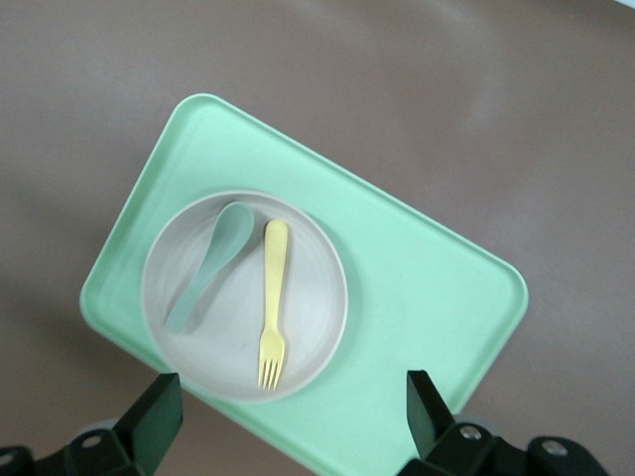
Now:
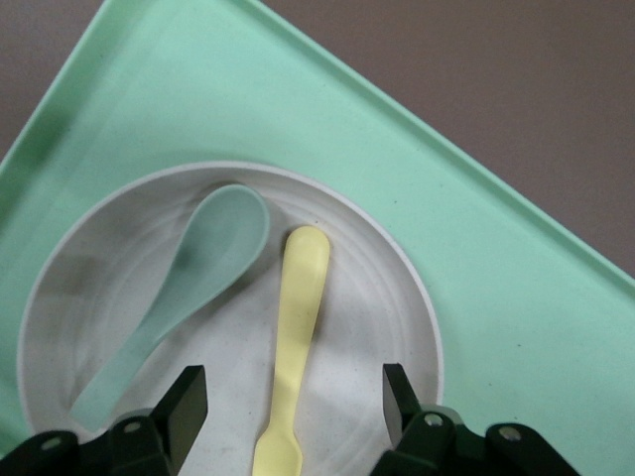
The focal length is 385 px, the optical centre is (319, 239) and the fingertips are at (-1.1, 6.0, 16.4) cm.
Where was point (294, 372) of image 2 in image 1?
[275, 298]
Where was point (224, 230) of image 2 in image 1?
[233, 226]
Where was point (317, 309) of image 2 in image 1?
[284, 263]
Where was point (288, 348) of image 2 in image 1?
[270, 284]
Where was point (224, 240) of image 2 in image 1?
[233, 231]
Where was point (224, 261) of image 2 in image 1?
[234, 242]
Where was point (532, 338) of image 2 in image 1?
[407, 270]
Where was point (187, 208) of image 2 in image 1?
[215, 216]
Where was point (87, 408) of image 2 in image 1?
[173, 321]
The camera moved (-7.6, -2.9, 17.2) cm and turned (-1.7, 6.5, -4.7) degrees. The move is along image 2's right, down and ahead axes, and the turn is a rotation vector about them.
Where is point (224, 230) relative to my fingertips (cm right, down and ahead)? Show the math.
In image 1: (233, 226)
Lens distortion: small
With the camera's turn undone = (233, 226) rotated by (1.7, -6.5, 4.7) degrees = (187, 205)
Disparity in x = 187 − 224 = -37 px
Pixels from centre = 187 − 319 = -132 px
Depth = (focal length × move right − pixels from centre × move ahead) / disparity = (385 × (-7.6) − (-132) × 17.2) / (-37) = (-2926 − (-2270.4)) / (-37) = -655.6 / (-37) = 17.7 cm
Right of the camera = (x − centre x) × depth / focal length = (224 − 319) × 17.7 / 385 = -4.4 cm
Down from the camera = (y − centre y) × depth / focal length = (230 − 239) × 17.7 / 385 = -0.4 cm
Offset = (right, down, depth) − fingertips = (-4.4, -0.4, 17.7) − (-1.1, 6.0, 16.4) = (-3.3, -6.4, 1.3) cm
Between the fingers? no
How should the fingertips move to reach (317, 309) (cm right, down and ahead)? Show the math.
In image 1: (284, 263)
Lens distortion: small
With the camera's turn undone = (284, 263) rotated by (1.7, -6.5, 4.7) degrees = (238, 247)
Disparity in x = 238 − 317 = -79 px
Pixels from centre = 238 − 319 = -81 px
Depth = (focal length × move right − pixels from centre × move ahead) / disparity = (385 × (-7.6) − (-81) × 17.2) / (-79) = (-2926 − (-1393.2)) / (-79) = -1532.8 / (-79) = 19.4 cm
Right of the camera = (x − centre x) × depth / focal length = (317 − 319) × 19.4 / 385 = -0.1 cm
Down from the camera = (y − centre y) × depth / focal length = (309 − 239) × 19.4 / 385 = 3.5 cm
Offset = (right, down, depth) − fingertips = (-0.1, 3.5, 19.4) − (-1.1, 6.0, 16.4) = (1.0, -2.5, 3.0) cm
Between the fingers? no
